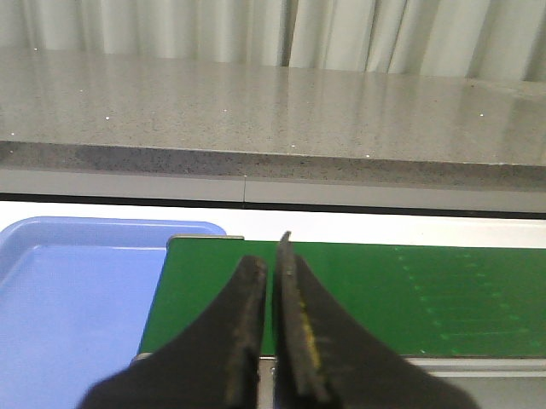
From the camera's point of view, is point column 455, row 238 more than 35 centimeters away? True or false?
true
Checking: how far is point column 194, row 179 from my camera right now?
~61.8 centimeters
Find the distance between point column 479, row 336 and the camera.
~34.4 centimeters
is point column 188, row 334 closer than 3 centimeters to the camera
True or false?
false
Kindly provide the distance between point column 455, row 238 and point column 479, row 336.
~28.0 centimeters
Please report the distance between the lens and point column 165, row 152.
~58.9 centimeters
